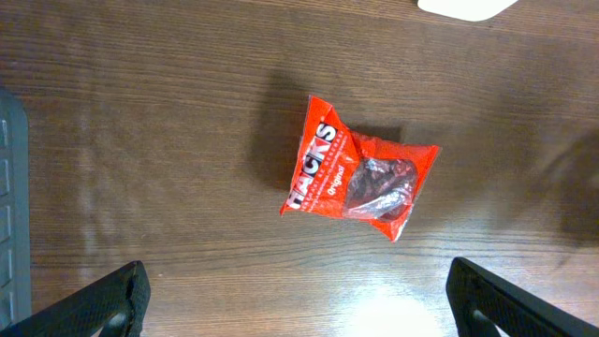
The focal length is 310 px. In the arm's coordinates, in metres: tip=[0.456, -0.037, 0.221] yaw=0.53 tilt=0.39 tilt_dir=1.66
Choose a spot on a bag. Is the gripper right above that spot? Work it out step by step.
Bag: at (360, 172)
Spot straight below the gripper: (261, 179)
Gap right in the image ≈ 0.096 m
Gap up in the image ≈ 0.010 m
Image right, in the arm's axes = (cos(yaw), sin(yaw)) = (cos(0.53), sin(0.53)) = (0.863, 0.506)
Image up, in the arm's axes = (-sin(yaw), cos(yaw)) = (-0.506, 0.863)
Move = gap right × image right + gap up × image up = 0.096 × (0.863, 0.506) + 0.010 × (-0.506, 0.863) = (0.078, 0.057) m
New position = tip + move = (0.456, -0.037) + (0.078, 0.057) = (0.534, 0.020) m
Length of the move = √(0.078² + 0.057²) = 0.097 m
Lined up (within 0.02 m)? 0.097 ≥ 0.02, so no
